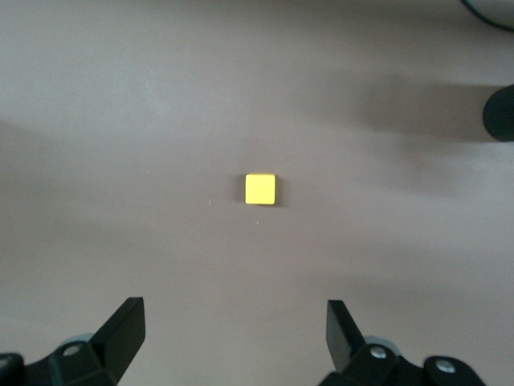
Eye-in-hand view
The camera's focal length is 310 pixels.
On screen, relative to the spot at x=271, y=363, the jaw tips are higher.
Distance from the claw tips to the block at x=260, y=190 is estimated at 376 mm.
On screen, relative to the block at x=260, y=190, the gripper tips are lower.
